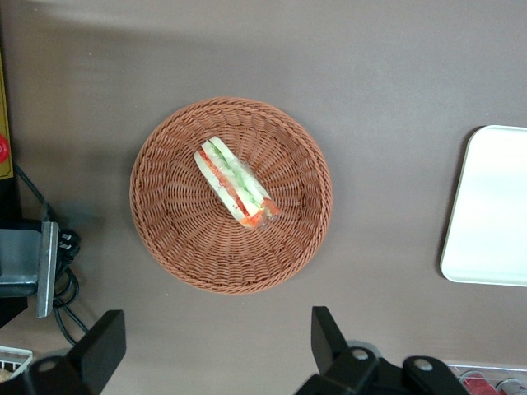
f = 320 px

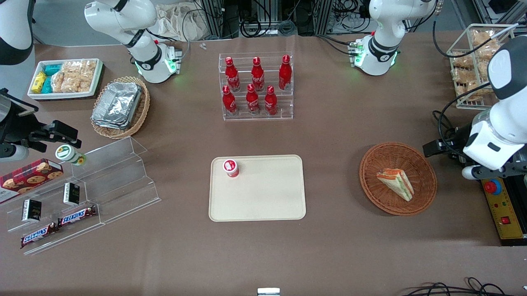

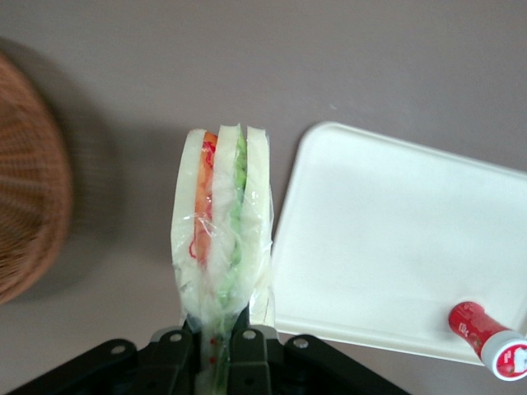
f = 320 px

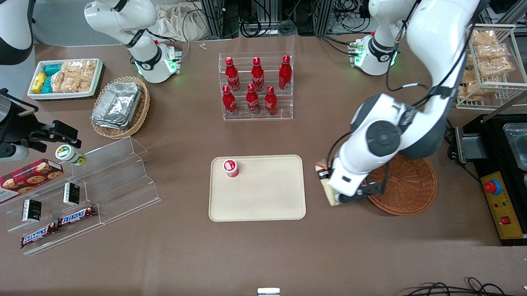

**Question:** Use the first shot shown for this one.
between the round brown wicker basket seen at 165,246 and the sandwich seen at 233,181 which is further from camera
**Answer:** round brown wicker basket

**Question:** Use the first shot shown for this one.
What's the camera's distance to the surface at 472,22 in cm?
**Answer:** 46.0

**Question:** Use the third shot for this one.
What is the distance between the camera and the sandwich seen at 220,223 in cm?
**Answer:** 13.3

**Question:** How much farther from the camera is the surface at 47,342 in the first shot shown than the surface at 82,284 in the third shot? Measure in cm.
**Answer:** 19.7

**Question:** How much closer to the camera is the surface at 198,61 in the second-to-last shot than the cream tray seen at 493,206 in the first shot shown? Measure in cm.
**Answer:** 19.4

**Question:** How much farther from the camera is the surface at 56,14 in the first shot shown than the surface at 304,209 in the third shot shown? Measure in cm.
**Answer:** 7.8

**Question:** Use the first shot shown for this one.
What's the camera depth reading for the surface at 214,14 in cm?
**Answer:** 45.4

